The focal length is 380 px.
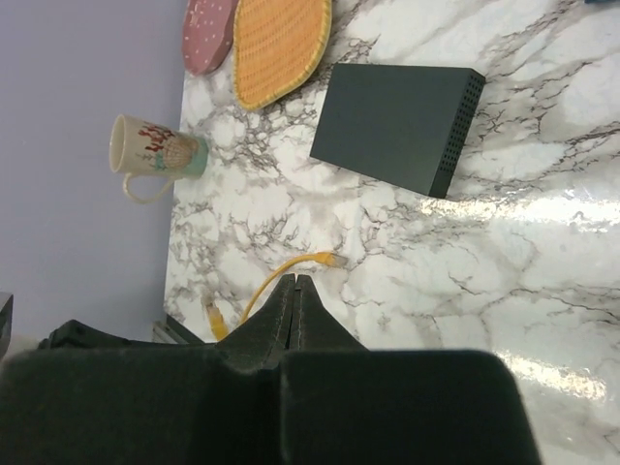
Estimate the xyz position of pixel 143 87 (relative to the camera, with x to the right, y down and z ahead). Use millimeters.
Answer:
(-331, -288, 739)

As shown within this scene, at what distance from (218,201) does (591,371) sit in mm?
527

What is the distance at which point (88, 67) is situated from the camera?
2.226 feet

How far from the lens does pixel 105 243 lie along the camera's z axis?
2.384 ft

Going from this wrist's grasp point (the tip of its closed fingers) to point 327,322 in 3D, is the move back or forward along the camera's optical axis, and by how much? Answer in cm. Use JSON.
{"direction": "back", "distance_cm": 5.2}

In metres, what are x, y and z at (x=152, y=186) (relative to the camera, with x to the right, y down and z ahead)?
(-0.323, -0.097, 0.764)

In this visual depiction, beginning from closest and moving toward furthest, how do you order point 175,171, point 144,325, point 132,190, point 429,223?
point 429,223 → point 175,171 → point 132,190 → point 144,325

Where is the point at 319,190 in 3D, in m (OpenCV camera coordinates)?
(0.007, -0.051, 0.437)

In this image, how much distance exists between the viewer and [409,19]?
0.35 metres

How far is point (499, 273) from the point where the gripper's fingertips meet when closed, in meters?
0.20

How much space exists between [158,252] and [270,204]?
0.40 meters

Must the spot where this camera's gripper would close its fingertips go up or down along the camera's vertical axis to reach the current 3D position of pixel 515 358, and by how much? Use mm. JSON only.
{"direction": "down", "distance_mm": 69}

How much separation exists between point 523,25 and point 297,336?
0.992 feet

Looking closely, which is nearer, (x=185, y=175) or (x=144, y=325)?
(x=185, y=175)

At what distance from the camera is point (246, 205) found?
55.5cm

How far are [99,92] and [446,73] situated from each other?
0.65m

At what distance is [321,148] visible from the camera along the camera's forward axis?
39.8 centimetres

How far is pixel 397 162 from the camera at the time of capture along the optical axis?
0.32m

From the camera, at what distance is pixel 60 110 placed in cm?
65.8

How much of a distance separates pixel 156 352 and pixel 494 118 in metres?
0.31

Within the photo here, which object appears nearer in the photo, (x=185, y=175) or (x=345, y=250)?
(x=345, y=250)

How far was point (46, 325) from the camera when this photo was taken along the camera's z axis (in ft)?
2.24

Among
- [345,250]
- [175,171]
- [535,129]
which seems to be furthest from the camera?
[175,171]

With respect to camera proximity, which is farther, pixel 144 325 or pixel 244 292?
pixel 144 325

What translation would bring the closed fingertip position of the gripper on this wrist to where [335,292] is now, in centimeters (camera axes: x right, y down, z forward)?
(3.1, 4.2, 25.9)

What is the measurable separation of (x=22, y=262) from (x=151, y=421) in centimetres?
79.0

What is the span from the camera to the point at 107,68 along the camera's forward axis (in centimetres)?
69.6
